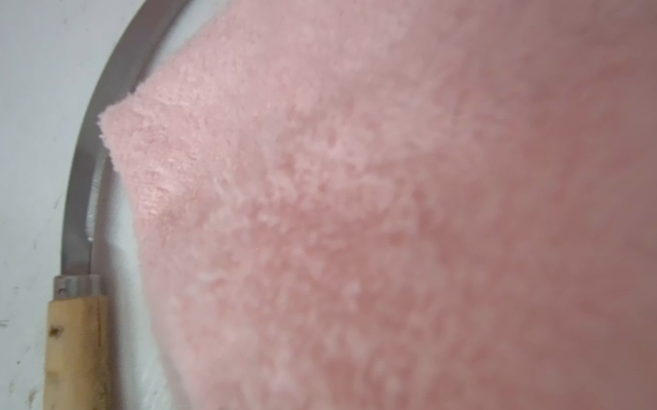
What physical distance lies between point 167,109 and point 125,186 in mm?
34

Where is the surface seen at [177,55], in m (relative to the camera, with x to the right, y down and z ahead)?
(-0.066, -0.061, 0.152)

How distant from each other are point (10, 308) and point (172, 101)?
4.73 inches

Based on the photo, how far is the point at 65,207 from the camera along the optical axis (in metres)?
0.149

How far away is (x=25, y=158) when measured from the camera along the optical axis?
0.530 feet

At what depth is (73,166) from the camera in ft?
0.502

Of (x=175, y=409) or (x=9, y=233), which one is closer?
(x=175, y=409)

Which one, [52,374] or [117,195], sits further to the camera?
[117,195]

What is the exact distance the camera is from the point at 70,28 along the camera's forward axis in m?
0.169

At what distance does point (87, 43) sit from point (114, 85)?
0.030 m

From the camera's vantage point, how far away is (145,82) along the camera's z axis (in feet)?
0.495

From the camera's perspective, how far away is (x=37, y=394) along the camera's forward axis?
0.467ft

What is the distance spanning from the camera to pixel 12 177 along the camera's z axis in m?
0.161

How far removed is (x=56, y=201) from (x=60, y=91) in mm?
52

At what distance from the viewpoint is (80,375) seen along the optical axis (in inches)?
4.84

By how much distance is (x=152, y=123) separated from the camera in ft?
0.460

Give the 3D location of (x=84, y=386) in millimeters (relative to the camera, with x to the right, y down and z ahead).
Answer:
(-92, 64, 123)

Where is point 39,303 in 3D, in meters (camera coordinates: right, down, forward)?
(-0.132, 0.042, 0.149)

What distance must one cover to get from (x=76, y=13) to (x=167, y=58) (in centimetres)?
6.4
